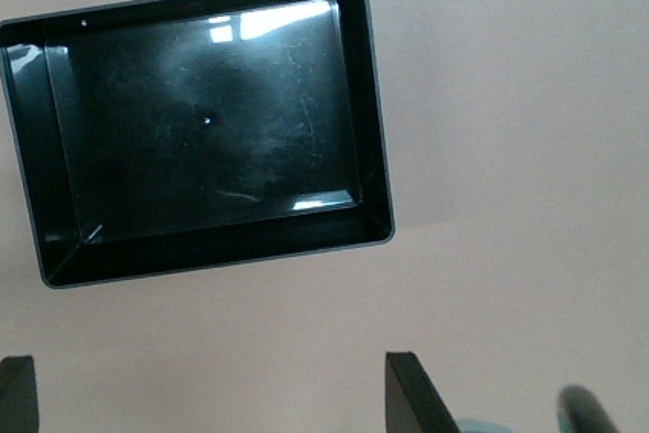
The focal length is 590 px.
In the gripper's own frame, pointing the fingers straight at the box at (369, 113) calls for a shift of 13cm right and 5cm up.
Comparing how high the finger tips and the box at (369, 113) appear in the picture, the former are lower.
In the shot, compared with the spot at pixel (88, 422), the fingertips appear higher.
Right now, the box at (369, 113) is 42cm from the gripper tips.
